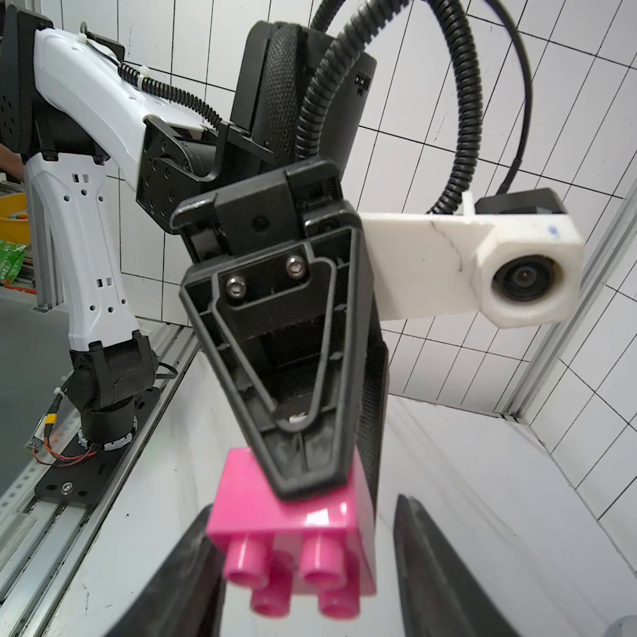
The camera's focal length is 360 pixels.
> State the lateral offset of the pink square plastic brick with respect to the gripper tips. Tell me briefly.
Approximately 0.003 meters to the left.
